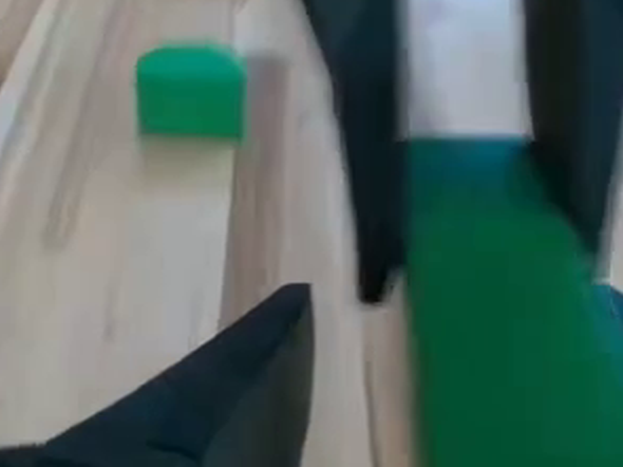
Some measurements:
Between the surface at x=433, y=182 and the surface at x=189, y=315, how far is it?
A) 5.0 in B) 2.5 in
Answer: A
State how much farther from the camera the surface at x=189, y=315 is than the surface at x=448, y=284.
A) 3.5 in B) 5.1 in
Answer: B
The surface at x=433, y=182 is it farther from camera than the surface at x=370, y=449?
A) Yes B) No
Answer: B
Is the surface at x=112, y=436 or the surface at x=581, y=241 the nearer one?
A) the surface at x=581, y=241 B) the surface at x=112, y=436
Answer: B
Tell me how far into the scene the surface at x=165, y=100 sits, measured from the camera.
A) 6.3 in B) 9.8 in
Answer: B
